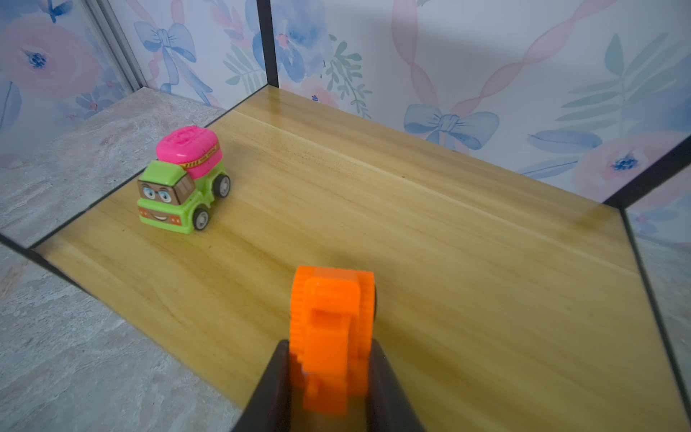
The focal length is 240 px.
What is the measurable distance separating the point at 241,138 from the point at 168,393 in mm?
237

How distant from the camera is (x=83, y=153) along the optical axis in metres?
0.418

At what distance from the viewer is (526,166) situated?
40.5 centimetres

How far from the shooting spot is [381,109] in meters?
0.428

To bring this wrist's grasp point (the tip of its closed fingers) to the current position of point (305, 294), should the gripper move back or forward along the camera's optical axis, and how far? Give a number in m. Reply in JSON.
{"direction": "back", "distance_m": 0.017}

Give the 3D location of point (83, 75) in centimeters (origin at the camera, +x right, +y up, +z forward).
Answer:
(-50.0, 27.2, 49.6)

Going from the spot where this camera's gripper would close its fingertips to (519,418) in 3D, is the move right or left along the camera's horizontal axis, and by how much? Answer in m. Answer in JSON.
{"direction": "right", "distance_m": 0.075}

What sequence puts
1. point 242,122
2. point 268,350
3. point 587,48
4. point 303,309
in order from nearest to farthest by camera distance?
point 303,309 → point 268,350 → point 242,122 → point 587,48

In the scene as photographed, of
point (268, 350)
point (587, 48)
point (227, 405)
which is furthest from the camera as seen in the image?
point (587, 48)

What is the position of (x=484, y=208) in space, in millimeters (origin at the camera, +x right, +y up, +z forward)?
(102, 4, 157)

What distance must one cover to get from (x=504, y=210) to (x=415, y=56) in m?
0.297

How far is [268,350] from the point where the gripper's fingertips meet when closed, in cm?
2.4

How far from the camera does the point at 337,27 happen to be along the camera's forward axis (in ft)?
1.209

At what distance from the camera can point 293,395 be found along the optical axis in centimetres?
8.5

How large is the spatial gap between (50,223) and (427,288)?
48.2 cm

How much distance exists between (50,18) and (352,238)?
2.221ft

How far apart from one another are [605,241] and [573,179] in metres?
0.344

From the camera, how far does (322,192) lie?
15.5 centimetres

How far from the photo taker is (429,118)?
409 mm

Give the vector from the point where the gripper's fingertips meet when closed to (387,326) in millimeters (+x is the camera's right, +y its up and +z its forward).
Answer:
(28, 4, 15)

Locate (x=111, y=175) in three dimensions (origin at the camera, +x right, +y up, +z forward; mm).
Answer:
(-349, 62, 392)

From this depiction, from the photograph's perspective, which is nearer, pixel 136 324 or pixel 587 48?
pixel 136 324

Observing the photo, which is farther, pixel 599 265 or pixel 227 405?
pixel 227 405

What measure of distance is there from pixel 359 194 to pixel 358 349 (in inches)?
3.79

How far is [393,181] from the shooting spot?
0.165 meters

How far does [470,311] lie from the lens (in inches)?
4.55
